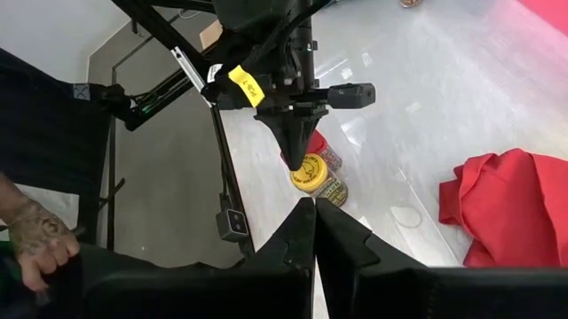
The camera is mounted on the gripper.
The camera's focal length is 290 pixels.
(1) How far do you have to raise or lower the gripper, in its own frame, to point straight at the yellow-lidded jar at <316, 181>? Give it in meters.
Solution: 0.096 down
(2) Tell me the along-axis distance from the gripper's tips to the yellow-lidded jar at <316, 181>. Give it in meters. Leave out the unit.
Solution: 0.234
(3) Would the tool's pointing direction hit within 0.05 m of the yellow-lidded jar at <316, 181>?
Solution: no
